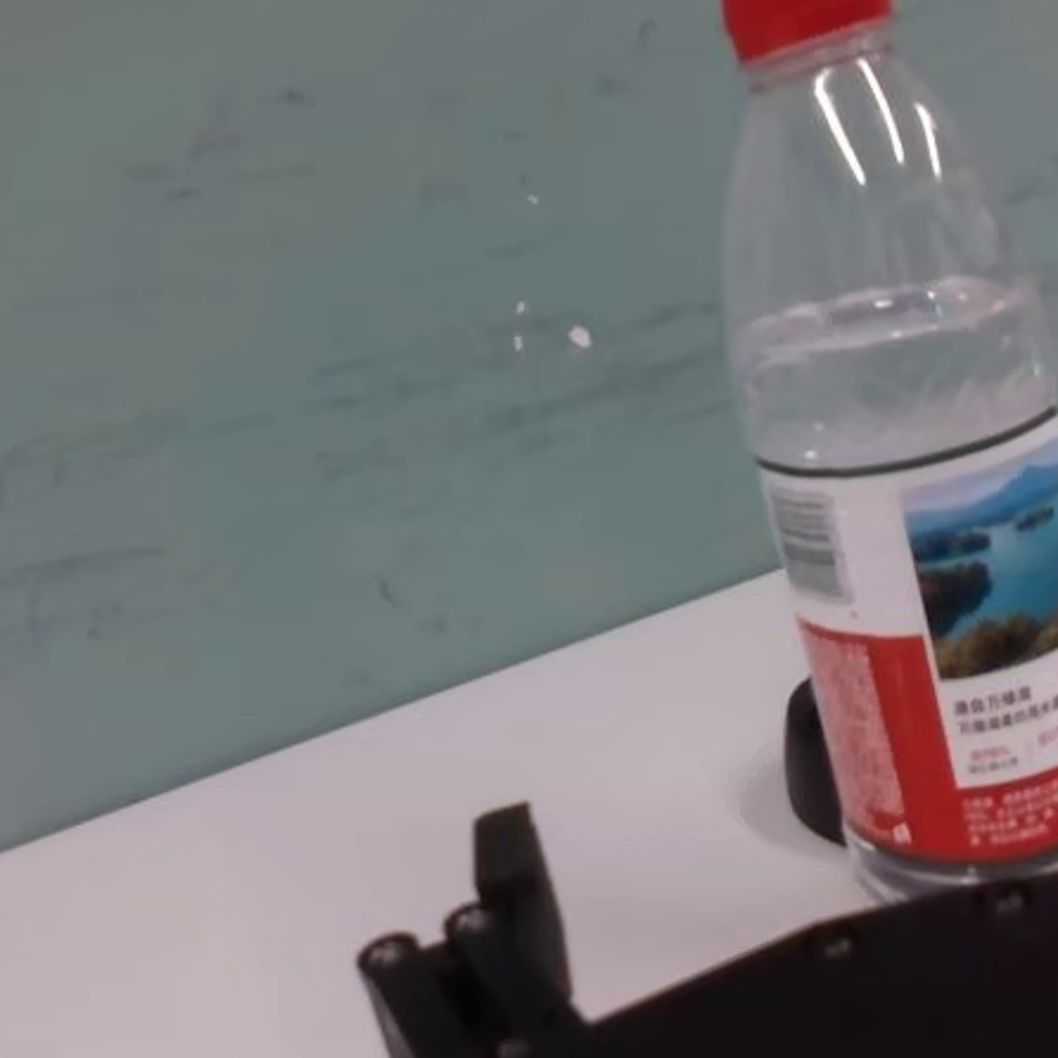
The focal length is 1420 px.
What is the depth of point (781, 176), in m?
0.289
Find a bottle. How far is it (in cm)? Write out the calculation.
Pixel: (886, 333)
Edge pixels: (752, 446), (1050, 379)
Size in the image = √((1050 − 752)² + (446 − 379)²) = 305 px
Actual size ≈ 6.0 cm
Depth = focal length × actual size / size in the image = 1420 × 6.0 / 305 = 27.9 cm
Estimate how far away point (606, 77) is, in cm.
56.4
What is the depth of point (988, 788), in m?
0.296
